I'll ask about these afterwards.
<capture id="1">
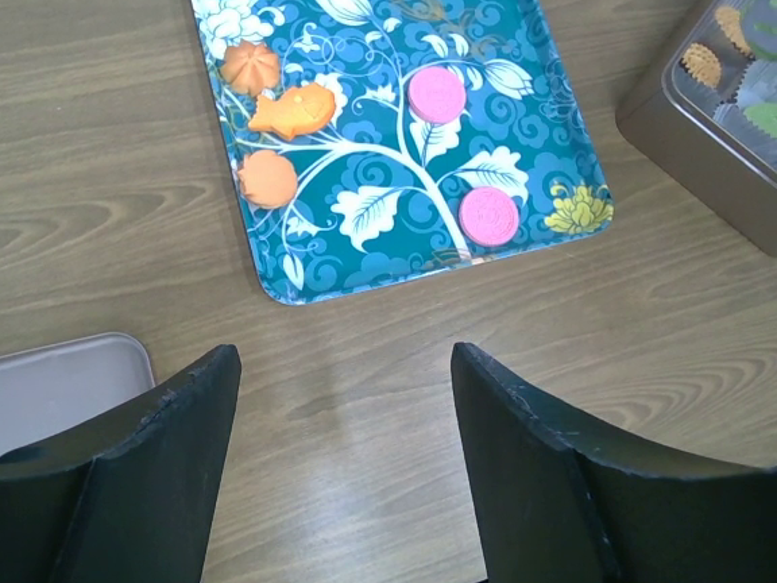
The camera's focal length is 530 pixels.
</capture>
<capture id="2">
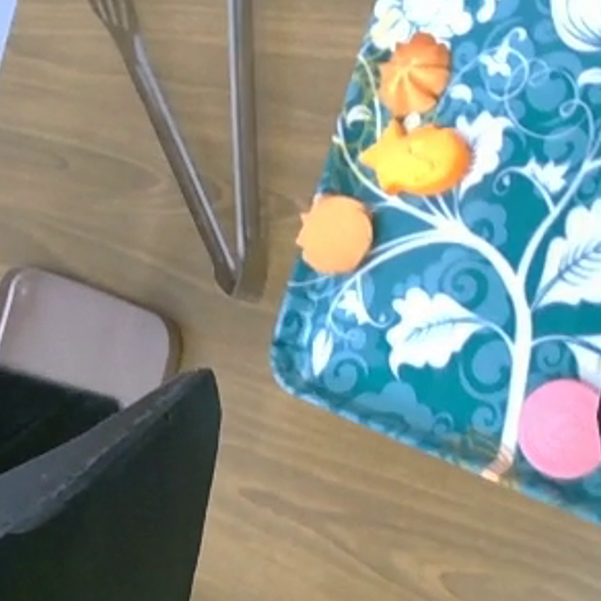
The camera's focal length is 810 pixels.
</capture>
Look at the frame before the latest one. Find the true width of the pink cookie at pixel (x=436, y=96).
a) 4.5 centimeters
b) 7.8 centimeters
a)
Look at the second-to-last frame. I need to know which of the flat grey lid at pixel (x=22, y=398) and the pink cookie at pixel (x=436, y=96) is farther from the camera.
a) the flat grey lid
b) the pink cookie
b)
